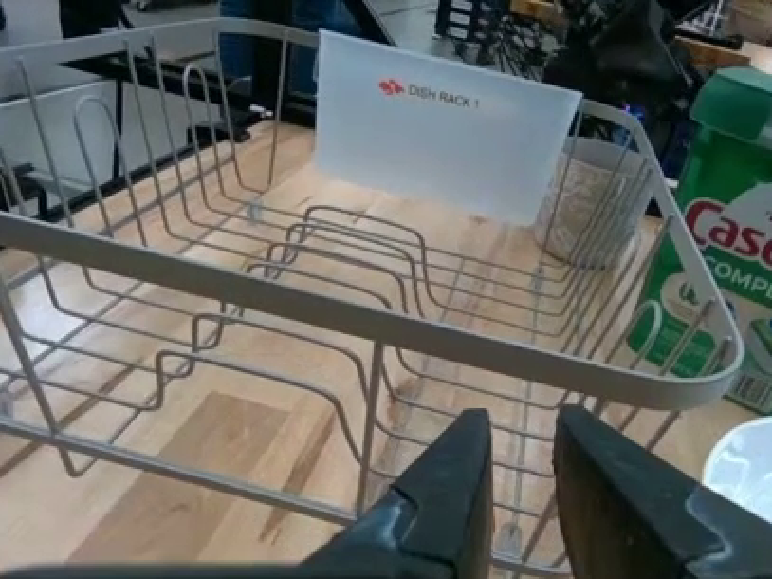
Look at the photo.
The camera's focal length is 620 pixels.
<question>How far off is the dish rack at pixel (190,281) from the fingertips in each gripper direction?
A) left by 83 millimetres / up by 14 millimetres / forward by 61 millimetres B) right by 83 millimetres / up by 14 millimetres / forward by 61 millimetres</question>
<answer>A)</answer>
